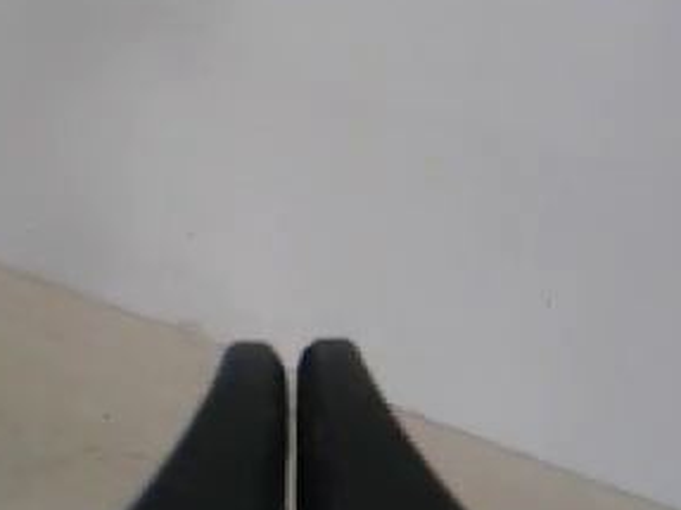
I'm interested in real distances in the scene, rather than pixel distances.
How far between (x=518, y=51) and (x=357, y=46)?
0.09 meters

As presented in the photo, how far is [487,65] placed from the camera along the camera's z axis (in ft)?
2.09

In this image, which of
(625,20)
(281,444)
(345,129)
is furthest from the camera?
(345,129)

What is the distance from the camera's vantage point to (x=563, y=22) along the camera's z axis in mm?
616

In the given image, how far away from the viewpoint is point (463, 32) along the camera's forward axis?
0.63 metres

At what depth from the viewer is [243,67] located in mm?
676

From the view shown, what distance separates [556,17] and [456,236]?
0.459 ft

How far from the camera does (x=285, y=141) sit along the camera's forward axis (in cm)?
68.6

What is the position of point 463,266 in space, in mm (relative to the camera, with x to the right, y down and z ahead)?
(71, 6, 686)

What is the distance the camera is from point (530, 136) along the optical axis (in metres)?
0.65

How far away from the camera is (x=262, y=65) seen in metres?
0.67

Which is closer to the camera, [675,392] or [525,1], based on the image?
[525,1]

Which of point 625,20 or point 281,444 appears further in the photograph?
point 625,20

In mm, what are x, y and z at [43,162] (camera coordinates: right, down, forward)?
(-189, -58, 738)

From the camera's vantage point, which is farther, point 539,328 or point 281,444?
point 539,328

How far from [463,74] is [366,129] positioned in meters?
0.07

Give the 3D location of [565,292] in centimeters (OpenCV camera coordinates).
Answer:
(12.7, 2.1, 67.5)

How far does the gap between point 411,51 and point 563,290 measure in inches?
6.33

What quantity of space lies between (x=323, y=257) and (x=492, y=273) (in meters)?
0.10

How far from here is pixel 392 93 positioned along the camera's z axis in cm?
65.7

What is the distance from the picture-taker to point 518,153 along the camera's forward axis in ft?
2.13

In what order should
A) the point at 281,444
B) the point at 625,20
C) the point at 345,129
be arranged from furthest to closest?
the point at 345,129, the point at 625,20, the point at 281,444

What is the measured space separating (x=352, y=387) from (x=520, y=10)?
1.779 feet
